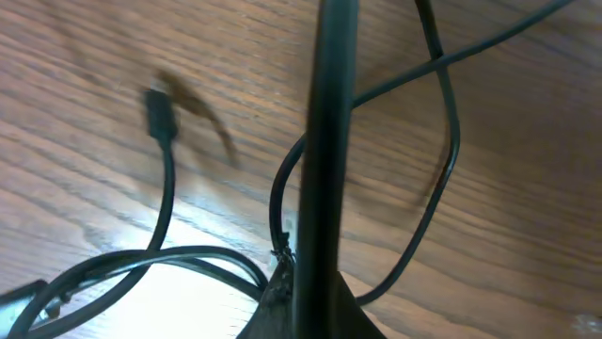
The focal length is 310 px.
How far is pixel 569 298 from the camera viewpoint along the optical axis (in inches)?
7.79

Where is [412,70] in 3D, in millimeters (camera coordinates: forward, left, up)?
(176, -66, 57)

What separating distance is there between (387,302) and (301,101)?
0.133 m

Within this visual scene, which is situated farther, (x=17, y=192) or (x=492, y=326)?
(x=492, y=326)

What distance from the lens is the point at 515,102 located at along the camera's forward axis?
18.3cm

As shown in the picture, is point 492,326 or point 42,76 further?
point 492,326

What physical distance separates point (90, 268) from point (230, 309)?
0.082 m

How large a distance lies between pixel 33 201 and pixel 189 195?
85 mm

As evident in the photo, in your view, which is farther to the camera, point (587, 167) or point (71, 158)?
point (587, 167)

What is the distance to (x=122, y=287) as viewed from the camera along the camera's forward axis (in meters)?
0.171

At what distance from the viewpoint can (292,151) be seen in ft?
0.574

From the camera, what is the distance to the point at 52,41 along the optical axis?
0.526 ft

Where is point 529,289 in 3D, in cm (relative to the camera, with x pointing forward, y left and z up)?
(19.5, -14.9, -7.8)

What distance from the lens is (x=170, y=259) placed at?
0.567 ft

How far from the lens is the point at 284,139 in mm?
175

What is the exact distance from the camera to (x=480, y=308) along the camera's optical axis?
0.194 meters

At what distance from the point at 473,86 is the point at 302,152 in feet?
0.358

